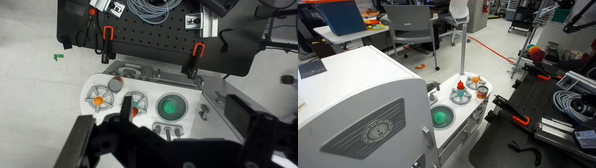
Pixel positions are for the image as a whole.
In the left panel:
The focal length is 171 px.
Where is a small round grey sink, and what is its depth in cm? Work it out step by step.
Pixel: (181, 109)
Endpoints: (155, 107), (188, 107)
Size in pixels = 188 - 155 = 33 px
True size ≈ 16.2 cm
Depth = focal length × true size / size in pixels = 171 × 16.2 / 33 = 83.9 cm
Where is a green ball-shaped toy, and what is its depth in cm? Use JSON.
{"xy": [169, 107], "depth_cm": 84.7}
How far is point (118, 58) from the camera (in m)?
1.294
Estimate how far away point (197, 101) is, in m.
0.836
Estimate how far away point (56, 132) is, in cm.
158.2
